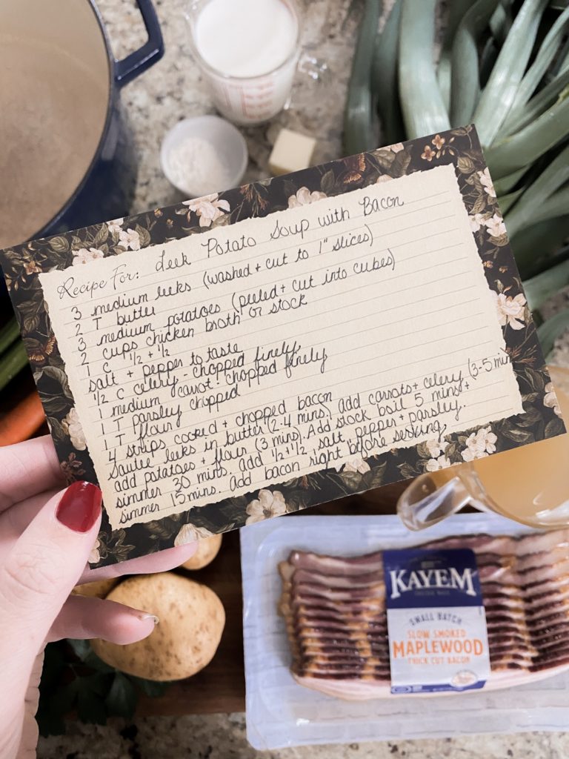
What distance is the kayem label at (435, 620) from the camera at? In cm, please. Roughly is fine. 55 cm
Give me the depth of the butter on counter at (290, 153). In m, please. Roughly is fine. 0.58 m
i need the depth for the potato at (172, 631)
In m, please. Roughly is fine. 0.54 m
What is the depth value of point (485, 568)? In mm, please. 566 mm
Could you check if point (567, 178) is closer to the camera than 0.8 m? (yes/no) yes
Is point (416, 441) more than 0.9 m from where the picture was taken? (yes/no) no
